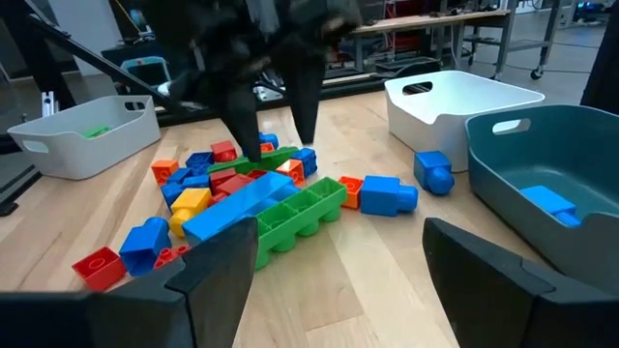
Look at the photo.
Q: fingertips to the small orange square block at [353, 204], forward component along the approach axis only? I need it in inches. Roughly is fine.
A: 9
Q: Figure out the distance from the fingertips to the small red block at [100, 269]. I need it in inches. Roughly is fine.
A: 11
Q: The small blue block at [304, 155] — how far ahead of the fingertips along the approach axis? I need it in inches. Roughly is fine.
A: 12
Q: does the tool need to go right to center on the small blue block at [304, 155]
(Y/N)
A: N
Q: do i go right to grab the small orange square block at [353, 204]? (Y/N)
A: Y
